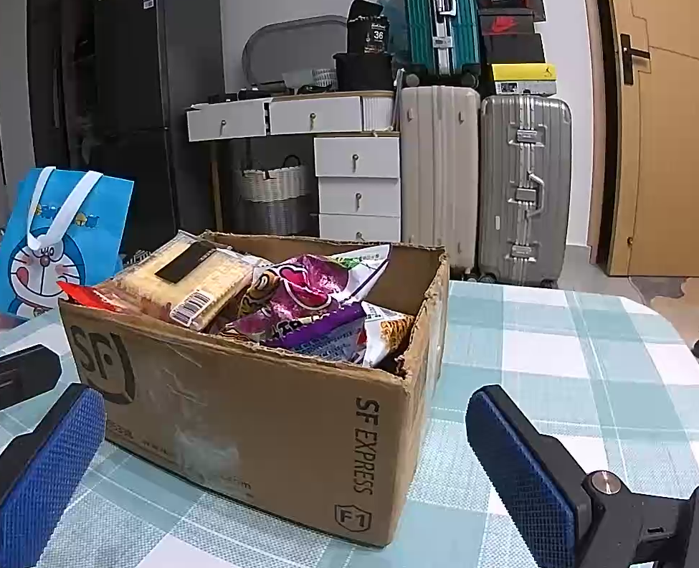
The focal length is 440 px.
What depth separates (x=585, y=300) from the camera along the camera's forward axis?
18.29 inches

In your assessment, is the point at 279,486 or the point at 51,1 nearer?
the point at 279,486

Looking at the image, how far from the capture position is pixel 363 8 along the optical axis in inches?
62.73

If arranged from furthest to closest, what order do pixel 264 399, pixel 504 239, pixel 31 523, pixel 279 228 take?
pixel 279 228 → pixel 504 239 → pixel 264 399 → pixel 31 523

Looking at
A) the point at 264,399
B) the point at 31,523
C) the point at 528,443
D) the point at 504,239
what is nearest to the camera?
the point at 31,523

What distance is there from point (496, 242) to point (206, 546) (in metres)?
1.59

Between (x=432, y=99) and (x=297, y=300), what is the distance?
1.53m

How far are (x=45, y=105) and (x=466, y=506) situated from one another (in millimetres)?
3130

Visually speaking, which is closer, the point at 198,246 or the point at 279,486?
the point at 279,486

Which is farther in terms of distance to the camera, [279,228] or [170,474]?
[279,228]

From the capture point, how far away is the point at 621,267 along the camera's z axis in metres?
1.77

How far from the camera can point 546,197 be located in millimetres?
1491

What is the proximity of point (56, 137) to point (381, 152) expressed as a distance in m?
2.14

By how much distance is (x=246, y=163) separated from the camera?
2013mm

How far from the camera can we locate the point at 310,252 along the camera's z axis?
0.33m

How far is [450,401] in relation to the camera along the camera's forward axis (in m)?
0.31

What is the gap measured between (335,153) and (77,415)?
1.76 m

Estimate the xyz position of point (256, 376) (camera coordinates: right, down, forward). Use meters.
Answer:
(-0.038, 0.039, 0.176)

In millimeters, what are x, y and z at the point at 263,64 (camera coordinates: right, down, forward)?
(-430, -1171, 2106)

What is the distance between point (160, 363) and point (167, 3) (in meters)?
2.19

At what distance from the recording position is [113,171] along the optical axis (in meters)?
2.12

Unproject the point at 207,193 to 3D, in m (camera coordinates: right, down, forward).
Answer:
(-0.736, -0.471, 2.184)

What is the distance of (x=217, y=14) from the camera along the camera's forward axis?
2.03m
